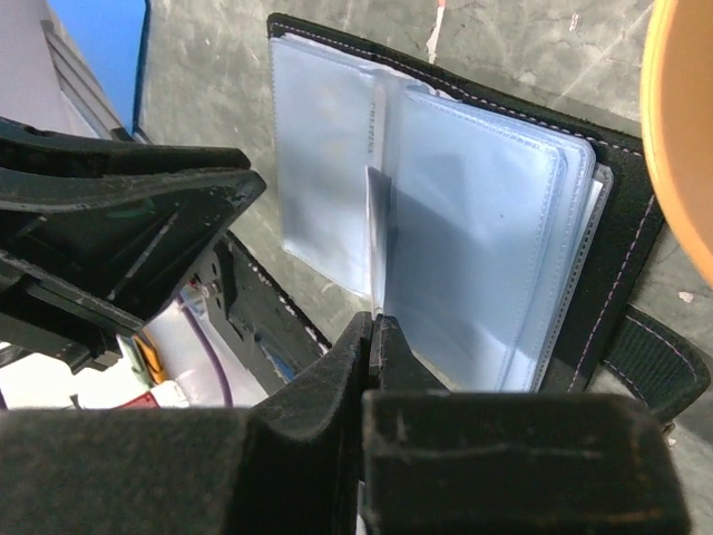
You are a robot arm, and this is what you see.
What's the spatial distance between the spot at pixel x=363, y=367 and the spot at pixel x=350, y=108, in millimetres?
I'd say 99 mm.
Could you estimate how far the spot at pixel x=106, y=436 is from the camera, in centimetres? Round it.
The camera is 3 cm from the spot at pixel x=106, y=436.
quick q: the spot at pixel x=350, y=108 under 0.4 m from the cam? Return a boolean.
true
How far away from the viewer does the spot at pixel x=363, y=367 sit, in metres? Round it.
It's roughly 0.10 m from the lens.
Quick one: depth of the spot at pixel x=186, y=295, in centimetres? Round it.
Looks like 48 cm.
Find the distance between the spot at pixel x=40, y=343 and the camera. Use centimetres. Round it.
The spot at pixel x=40, y=343 sits about 18 cm away.
